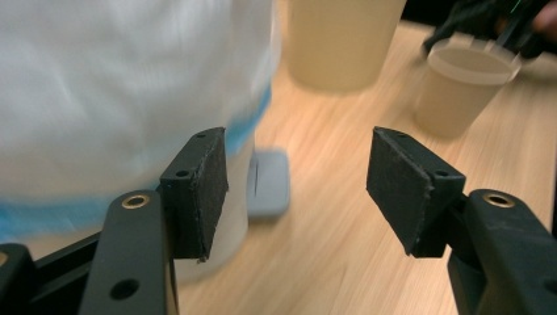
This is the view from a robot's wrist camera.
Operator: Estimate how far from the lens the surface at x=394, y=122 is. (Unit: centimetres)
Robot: Looks like 33.8 centimetres.
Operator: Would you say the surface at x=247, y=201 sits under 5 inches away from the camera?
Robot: nope
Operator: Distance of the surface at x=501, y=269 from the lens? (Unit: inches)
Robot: Around 2.1 inches.
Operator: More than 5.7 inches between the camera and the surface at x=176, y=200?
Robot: nope
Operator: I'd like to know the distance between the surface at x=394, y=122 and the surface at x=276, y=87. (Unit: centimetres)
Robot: About 16.2 centimetres apart.
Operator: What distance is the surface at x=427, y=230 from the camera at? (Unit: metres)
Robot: Roughly 0.080 metres.
